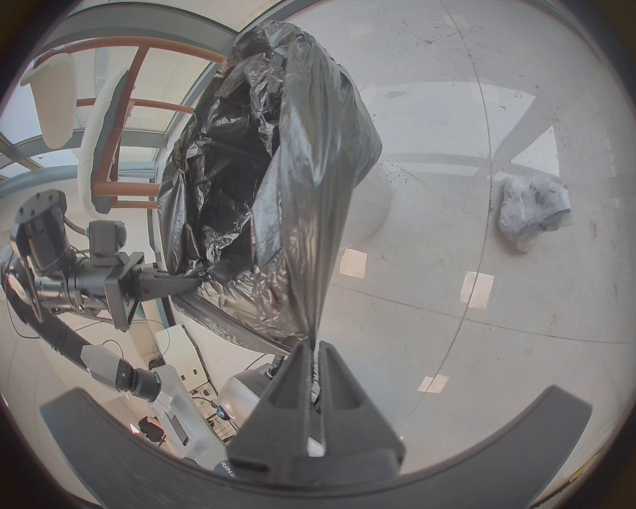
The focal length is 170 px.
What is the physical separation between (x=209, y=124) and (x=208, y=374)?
7.417 feet

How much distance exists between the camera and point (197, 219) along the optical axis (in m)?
0.161

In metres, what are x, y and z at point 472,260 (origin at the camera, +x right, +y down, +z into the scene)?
(0.252, 0.009, 0.221)

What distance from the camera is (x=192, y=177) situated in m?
0.154

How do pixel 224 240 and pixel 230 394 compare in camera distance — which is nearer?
pixel 224 240

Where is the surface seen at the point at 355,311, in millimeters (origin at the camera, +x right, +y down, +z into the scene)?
(83, 125, 359)

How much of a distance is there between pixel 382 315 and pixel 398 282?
0.262 feet

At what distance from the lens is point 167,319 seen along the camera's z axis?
200.7cm

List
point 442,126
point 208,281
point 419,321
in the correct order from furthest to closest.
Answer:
point 419,321 > point 442,126 > point 208,281

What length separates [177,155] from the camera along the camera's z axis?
14.2 centimetres

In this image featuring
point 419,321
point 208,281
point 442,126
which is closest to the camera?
point 208,281

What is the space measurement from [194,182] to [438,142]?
36.0cm

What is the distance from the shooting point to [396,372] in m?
0.319

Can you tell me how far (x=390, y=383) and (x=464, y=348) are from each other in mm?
194

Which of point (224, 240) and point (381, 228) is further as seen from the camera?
point (381, 228)

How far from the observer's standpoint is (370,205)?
1.000ft

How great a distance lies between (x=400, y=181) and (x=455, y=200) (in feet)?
0.322

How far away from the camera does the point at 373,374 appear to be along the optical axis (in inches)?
13.90

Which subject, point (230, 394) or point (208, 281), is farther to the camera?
point (230, 394)

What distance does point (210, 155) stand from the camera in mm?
155

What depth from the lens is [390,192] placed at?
0.923 ft

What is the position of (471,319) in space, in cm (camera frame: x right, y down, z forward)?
(27.2, 11.4, 22.7)

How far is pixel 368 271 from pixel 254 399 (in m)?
0.349
